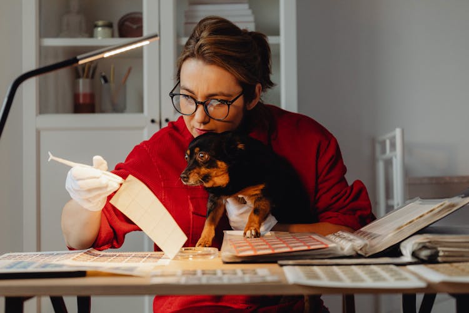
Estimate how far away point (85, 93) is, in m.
2.219
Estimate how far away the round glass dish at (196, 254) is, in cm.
90.8
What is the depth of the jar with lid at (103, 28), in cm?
226.8
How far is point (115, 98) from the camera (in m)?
2.240
